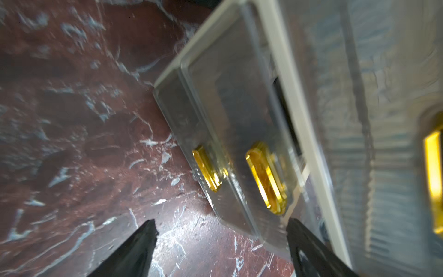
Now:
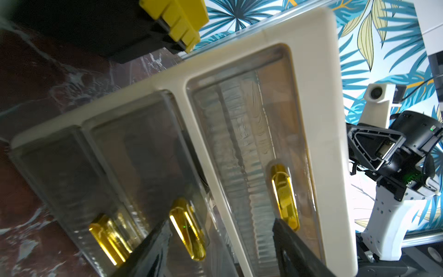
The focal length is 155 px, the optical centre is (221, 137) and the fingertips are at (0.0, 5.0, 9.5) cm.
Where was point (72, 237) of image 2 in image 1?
[187, 159]
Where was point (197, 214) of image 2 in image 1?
[280, 167]
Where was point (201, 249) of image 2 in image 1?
[278, 202]
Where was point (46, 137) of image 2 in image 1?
[166, 79]
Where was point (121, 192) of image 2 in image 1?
[211, 130]
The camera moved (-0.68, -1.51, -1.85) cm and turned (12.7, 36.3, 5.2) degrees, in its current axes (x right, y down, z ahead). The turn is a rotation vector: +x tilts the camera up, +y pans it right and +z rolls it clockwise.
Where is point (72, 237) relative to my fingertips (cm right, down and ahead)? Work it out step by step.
Same point in image 1: (187, 159)
Lens distortion: small
Without the rotation = (187, 159) rotated by (-12.7, -36.3, -5.2) degrees = (40, 230)
Parallax in x = 40 - 72 = -32 px
Pixels from centre = 40 - 221 = -181 px
Depth = (focal length * move right - pixels from centre * move ahead) / parallax = (155 * (-0.68) - (-181) * (-1.85)) / (-32) = (-105.4 - 334.85) / (-32) = -440.25 / (-32) = 13.8 cm
Right of the camera: about -13.3 cm
Down from the camera: about 8.3 cm
From the fingertips = (right, down, depth) - fingertips = (-13.3, 8.3, 13.8) - (0.0, 5.0, 9.5) = (-13.3, 3.3, 4.3) cm
Between the fingers? no
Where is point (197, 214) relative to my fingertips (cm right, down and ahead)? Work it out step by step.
Same point in image 1: (280, 167)
Lens distortion: small
Without the rotation = (280, 167) rotated by (-12.7, -36.3, -5.2) degrees = (183, 203)
Parallax in x = 183 - 197 = -14 px
Pixels from centre = 183 - 221 = -38 px
Depth = (focal length * move right - pixels from centre * move ahead) / parallax = (155 * (-0.68) - (-38) * (-1.85)) / (-14) = (-105.4 - 70.3) / (-14) = -175.7 / (-14) = 12.5 cm
Right of the camera: about -1.9 cm
Down from the camera: about 5.8 cm
From the fingertips = (right, down, depth) - fingertips = (-1.9, 5.8, 12.5) - (0.0, 5.0, 9.5) = (-1.9, 0.8, 3.0) cm
Between the fingers? no
